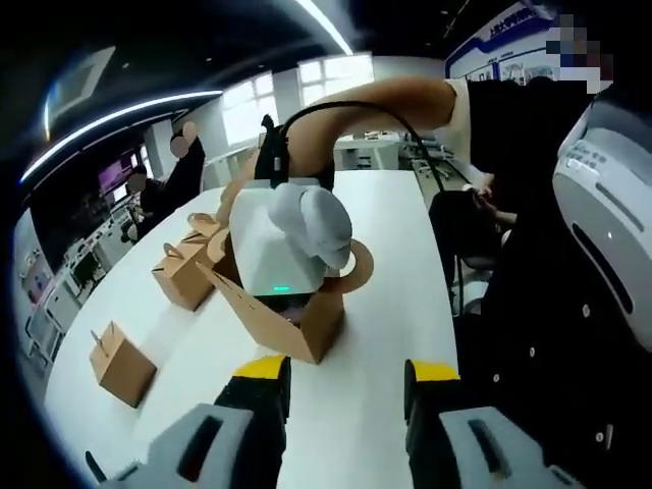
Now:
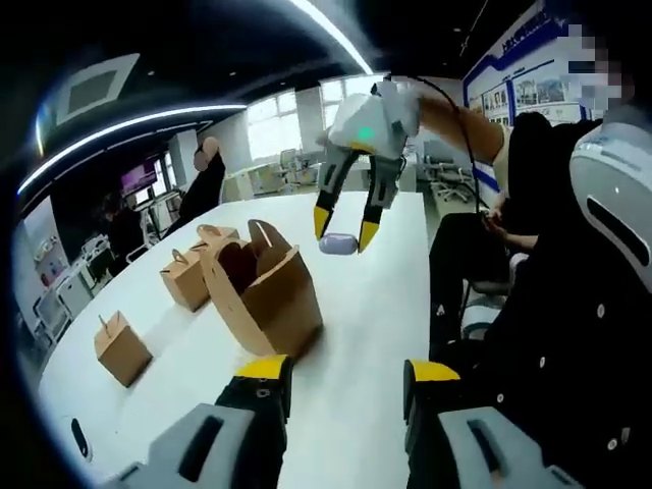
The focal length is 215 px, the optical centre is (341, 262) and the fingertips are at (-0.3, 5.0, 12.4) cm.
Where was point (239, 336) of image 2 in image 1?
[259, 334]
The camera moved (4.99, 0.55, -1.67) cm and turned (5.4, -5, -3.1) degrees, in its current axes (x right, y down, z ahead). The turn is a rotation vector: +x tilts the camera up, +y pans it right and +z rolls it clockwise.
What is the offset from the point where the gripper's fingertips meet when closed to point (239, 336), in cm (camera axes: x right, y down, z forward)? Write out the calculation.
In image 1: (259, 334)
Lens distortion: too large to triangulate
Depth ≈ 24.5 cm
Right of the camera ≈ -13.2 cm
Down from the camera ≈ 9.6 cm
From the fingertips = (right, down, depth) − fingertips = (-13.2, 9.6, 24.5) − (-0.3, 5.0, 12.4) = (-12.9, 4.6, 12.1) cm
Between the fingers? no
